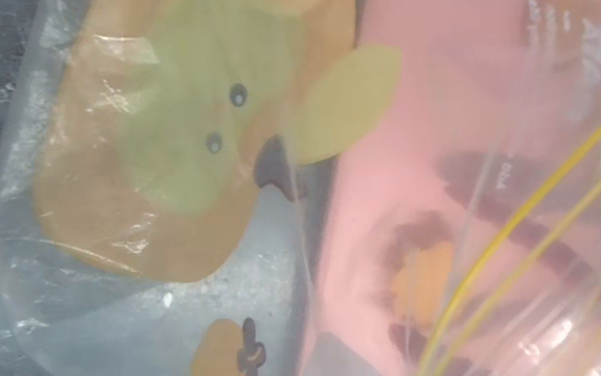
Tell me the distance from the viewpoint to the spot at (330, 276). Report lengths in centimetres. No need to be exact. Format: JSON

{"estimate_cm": 22}

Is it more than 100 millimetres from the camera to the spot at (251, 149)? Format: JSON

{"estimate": true}

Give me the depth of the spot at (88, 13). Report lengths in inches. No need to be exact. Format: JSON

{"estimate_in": 7}

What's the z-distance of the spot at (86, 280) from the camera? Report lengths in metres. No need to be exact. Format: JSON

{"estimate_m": 0.20}

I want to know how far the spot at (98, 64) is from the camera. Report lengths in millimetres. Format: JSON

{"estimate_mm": 182}

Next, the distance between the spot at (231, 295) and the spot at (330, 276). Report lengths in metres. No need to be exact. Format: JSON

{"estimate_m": 0.04}

